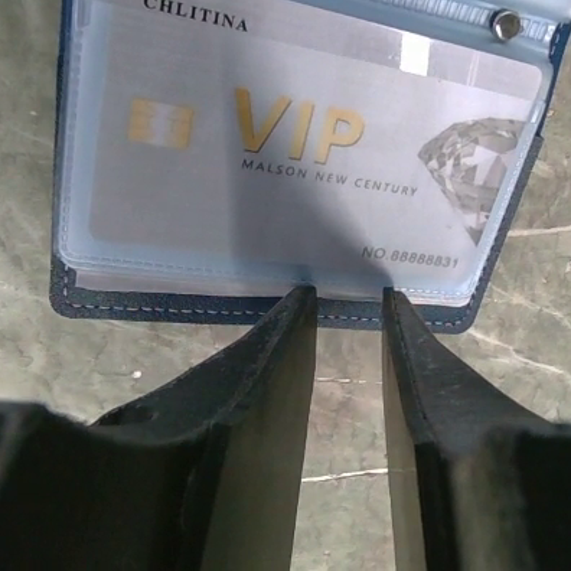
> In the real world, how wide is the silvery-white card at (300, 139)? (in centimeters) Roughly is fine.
6 centimeters.
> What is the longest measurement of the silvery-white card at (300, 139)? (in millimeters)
93 millimeters.
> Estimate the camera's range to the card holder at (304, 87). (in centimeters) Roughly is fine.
12 centimeters.
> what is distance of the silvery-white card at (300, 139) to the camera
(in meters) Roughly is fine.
0.12 meters.
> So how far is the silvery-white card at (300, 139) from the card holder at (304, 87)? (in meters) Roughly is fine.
0.01 meters.
